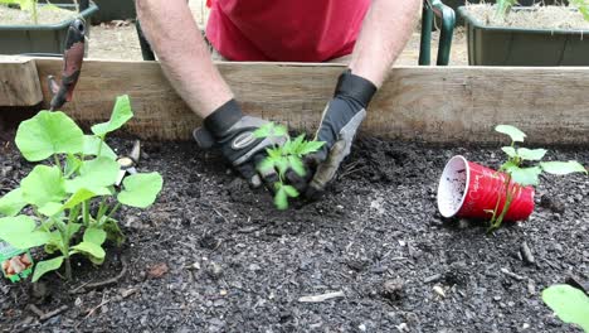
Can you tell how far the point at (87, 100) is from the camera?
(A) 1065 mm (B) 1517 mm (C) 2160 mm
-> B
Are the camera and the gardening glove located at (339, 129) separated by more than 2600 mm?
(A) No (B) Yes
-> A
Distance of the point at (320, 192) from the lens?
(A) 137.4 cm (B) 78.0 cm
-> A
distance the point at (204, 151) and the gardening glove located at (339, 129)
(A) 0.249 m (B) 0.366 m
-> A
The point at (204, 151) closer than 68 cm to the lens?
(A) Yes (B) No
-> B
